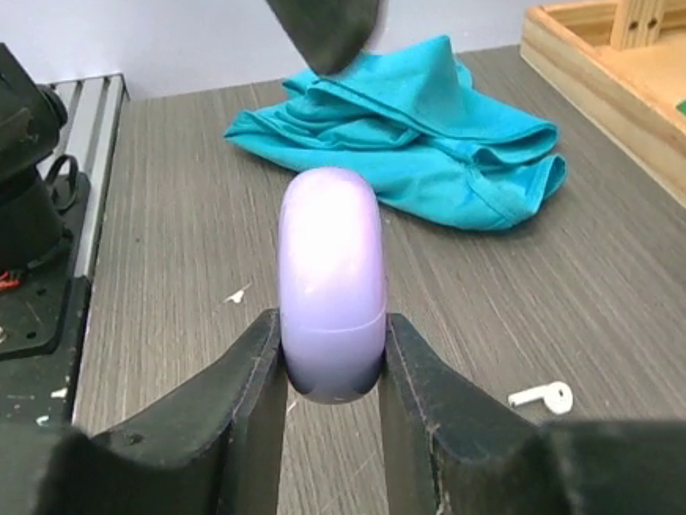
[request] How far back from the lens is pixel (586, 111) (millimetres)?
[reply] approx. 555 mm
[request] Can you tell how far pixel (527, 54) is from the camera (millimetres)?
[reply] approx. 644 mm
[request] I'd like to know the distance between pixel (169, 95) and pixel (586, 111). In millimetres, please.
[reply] approx. 451 mm
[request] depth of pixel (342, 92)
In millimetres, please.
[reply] approx. 495 mm
